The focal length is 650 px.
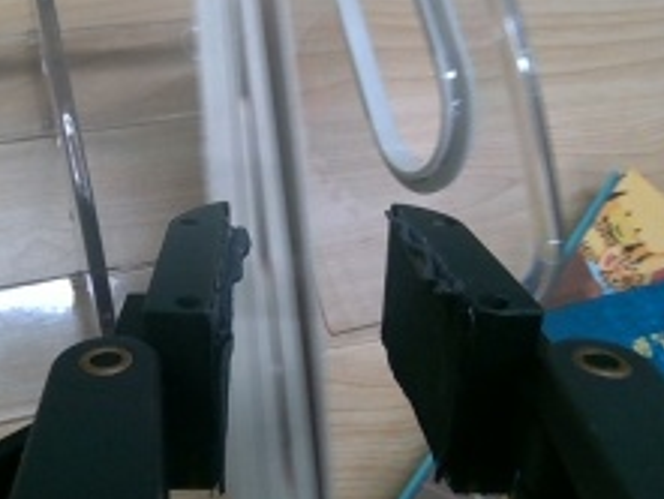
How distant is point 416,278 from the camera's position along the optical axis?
95mm

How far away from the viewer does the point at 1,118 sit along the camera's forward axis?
23.0cm

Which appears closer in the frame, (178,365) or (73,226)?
(178,365)

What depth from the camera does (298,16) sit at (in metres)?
0.281

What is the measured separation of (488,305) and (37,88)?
0.214 metres

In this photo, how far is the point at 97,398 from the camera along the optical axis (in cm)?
6.4

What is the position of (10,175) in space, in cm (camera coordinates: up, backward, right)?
(2.7, -22.7, -11.9)

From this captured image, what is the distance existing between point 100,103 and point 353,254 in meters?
0.116

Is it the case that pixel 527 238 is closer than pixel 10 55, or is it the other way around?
pixel 10 55

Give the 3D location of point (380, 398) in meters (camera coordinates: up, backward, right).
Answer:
(-0.058, -0.257, 0.018)

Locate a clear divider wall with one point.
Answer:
(271, 115)

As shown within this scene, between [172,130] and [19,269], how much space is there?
7.9cm

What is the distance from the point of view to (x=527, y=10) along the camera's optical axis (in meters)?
0.323

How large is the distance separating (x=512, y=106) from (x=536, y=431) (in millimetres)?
246

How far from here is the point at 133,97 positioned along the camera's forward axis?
0.816 ft

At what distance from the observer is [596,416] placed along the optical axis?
6.6 cm

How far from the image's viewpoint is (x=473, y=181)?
0.292 meters

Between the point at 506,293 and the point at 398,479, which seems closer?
the point at 506,293
